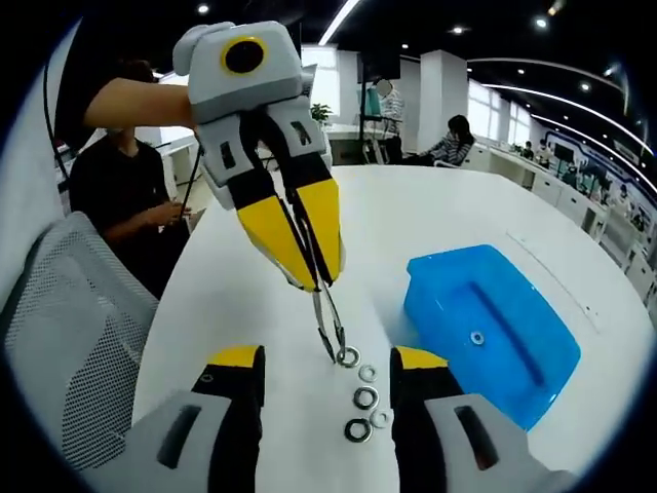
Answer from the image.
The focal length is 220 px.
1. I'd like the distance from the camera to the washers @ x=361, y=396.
Maybe 5.1 inches.
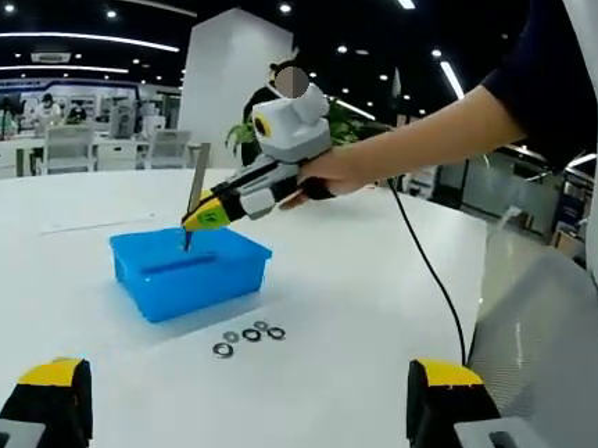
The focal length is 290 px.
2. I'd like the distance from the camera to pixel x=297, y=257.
Maybe 19.3 inches.
